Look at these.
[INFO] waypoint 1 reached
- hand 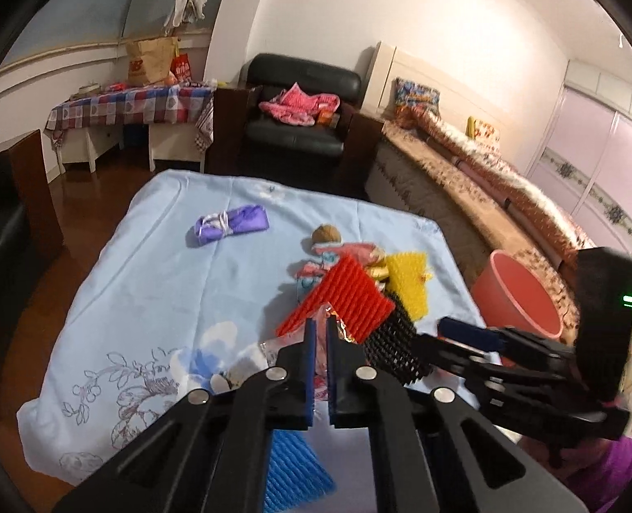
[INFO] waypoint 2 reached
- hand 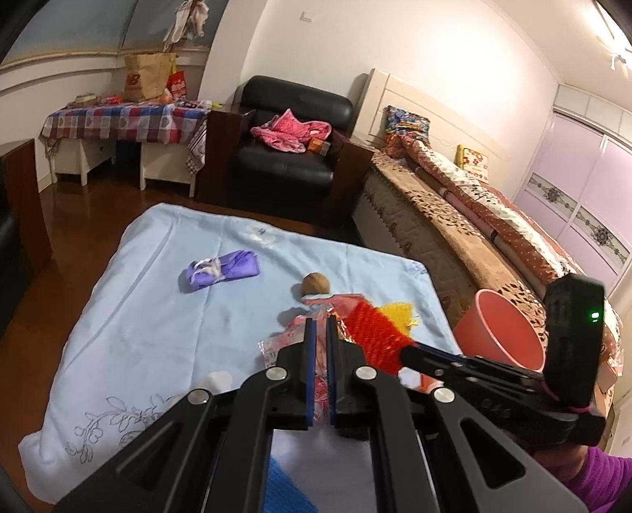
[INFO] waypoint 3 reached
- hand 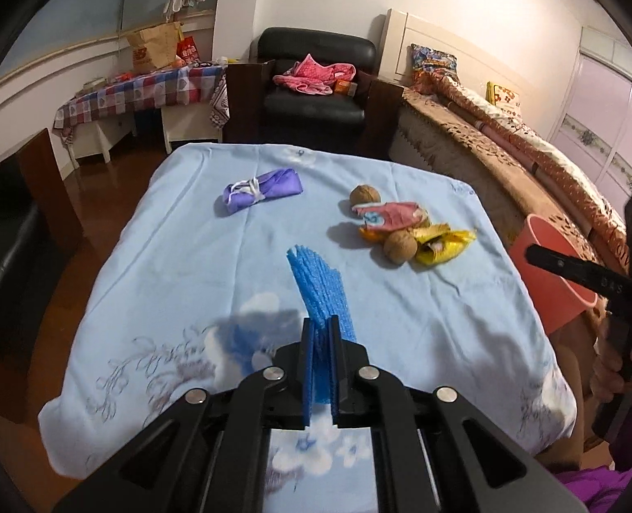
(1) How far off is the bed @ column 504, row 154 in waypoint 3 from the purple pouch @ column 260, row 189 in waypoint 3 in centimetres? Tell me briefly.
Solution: Around 90.9 centimetres.
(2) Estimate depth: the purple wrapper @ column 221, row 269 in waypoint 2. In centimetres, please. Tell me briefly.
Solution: That's 29.9 centimetres.
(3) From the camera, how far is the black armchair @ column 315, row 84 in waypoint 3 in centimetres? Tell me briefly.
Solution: Roughly 117.2 centimetres.
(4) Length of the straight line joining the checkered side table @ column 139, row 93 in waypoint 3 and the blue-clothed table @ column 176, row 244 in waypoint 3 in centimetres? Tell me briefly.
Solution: About 138.1 centimetres apart.
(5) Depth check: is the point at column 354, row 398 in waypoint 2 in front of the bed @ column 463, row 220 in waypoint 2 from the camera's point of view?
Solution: Yes
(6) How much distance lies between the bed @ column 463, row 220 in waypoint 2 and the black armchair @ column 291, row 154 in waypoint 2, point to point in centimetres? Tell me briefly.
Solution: Estimated: 94.1 centimetres.
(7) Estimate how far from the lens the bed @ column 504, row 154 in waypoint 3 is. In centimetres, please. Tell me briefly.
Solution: 68.1 centimetres.
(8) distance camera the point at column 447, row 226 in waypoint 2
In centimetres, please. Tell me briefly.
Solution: Somewhere near 79.1 centimetres.
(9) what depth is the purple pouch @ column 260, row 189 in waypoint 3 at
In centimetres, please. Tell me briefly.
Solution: I'd estimate 27.9 centimetres.
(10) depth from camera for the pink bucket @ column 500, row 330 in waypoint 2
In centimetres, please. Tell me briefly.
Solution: Estimated at 46.1 centimetres.
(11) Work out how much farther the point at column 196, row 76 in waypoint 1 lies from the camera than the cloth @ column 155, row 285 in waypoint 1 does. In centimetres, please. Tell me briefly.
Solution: That's about 118.6 centimetres.
